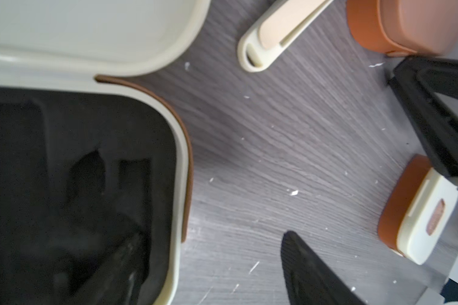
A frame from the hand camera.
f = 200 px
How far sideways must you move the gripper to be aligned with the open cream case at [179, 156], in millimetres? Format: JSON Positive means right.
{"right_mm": -13}
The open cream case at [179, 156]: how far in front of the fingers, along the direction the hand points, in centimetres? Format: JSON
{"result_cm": 1.5}
